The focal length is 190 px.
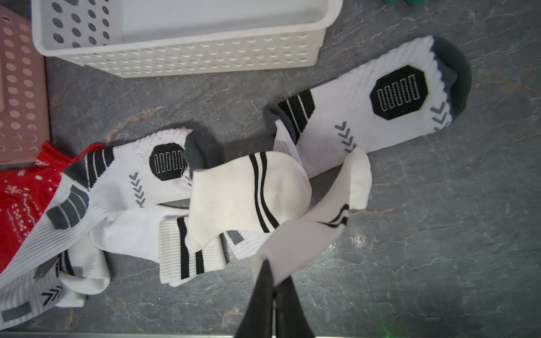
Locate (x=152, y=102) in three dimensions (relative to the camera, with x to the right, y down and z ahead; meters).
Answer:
(-0.165, -0.080, 0.262)

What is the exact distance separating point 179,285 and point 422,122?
35.5 cm

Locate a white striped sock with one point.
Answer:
(355,175)

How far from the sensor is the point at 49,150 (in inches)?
10.69

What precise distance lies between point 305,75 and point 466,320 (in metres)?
0.315

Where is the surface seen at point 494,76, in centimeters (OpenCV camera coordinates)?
(23.5, -8.7, 19.9)

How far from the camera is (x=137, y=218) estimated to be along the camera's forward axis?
26.4 centimetres

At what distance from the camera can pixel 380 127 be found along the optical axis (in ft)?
0.691

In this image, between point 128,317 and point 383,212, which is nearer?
point 383,212

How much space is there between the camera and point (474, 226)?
0.205 meters

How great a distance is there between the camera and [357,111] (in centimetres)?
21.3

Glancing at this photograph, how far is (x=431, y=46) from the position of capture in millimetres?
188

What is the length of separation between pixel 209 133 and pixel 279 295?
214 mm

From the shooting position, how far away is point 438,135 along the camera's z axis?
0.209 meters

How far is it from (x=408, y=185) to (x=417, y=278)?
0.325 ft

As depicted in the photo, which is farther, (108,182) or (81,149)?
(81,149)

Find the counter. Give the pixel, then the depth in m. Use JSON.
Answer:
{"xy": [439, 233], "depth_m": 0.210}

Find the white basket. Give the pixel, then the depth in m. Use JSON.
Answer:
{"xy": [181, 58], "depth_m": 0.198}

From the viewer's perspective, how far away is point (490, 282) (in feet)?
0.669

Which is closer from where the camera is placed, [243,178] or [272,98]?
[243,178]
